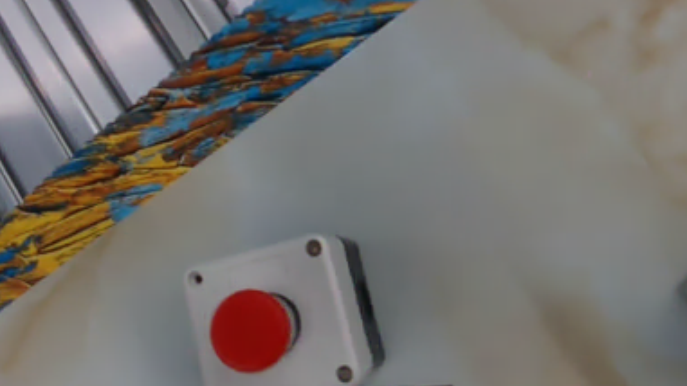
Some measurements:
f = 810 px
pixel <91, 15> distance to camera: 492 mm
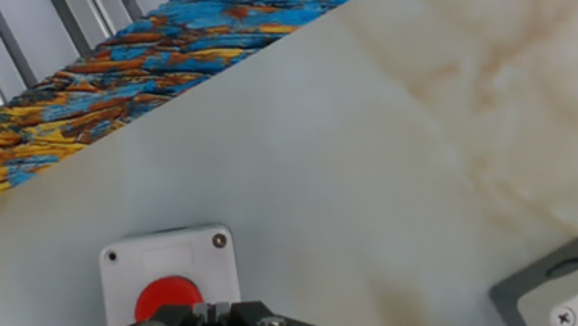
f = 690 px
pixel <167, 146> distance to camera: 435 mm
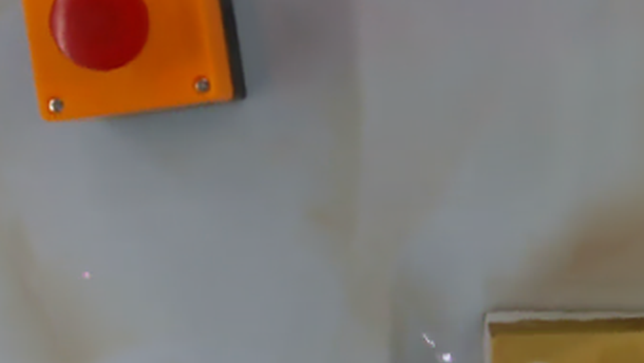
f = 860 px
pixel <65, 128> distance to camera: 464 mm
